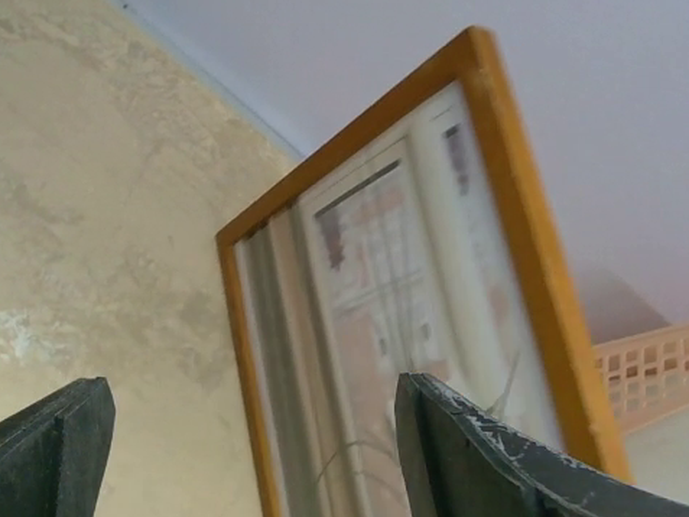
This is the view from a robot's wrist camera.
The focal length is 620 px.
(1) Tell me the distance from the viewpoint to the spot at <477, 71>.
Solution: About 15.7 inches
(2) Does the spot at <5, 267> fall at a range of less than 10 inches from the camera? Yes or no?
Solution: No
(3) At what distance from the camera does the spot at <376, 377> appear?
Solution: About 18.1 inches
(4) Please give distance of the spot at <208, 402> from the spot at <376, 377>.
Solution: About 6.8 inches
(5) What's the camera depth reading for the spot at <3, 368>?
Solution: About 17.3 inches
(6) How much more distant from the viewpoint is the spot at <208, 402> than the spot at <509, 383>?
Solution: About 6.4 inches
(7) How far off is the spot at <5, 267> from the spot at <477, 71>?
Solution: About 14.8 inches
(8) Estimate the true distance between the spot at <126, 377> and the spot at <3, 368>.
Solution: About 3.8 inches
